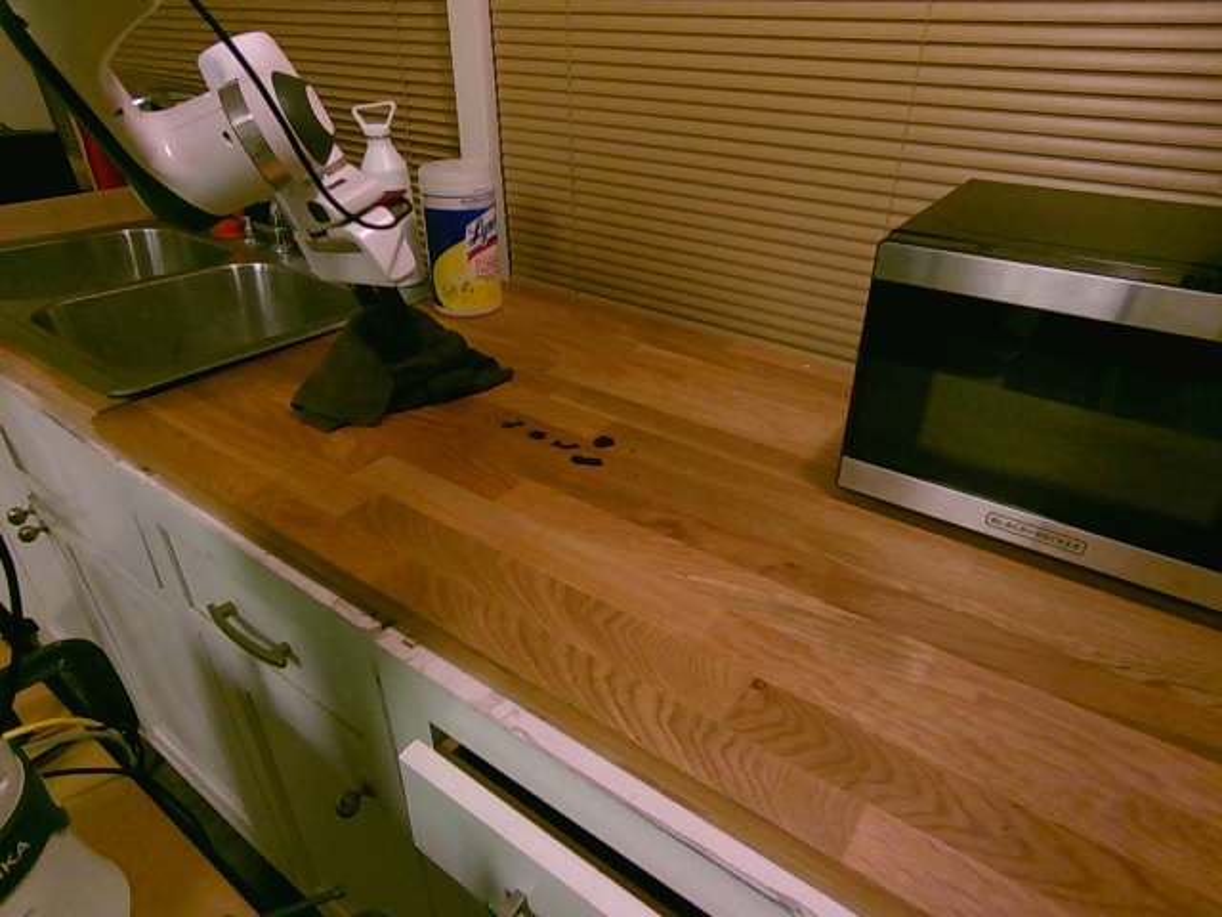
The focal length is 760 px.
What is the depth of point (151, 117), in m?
0.65
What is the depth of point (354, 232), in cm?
75.1
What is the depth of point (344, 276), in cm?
85.5
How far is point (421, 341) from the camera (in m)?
0.89
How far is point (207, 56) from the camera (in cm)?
69.8
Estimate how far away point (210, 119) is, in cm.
64.5
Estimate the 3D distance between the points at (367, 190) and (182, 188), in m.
0.17
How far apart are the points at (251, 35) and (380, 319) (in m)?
0.31
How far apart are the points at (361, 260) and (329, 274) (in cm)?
11.2
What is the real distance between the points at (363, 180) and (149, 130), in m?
0.19
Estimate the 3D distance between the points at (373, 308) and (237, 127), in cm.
27.3
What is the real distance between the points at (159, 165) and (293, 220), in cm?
16.0
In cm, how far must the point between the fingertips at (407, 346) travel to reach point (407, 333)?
4.0
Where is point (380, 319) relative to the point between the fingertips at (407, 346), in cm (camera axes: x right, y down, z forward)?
-2.9, -3.1, -1.0
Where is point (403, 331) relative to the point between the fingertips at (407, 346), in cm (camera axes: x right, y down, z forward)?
0.7, -1.1, -4.2
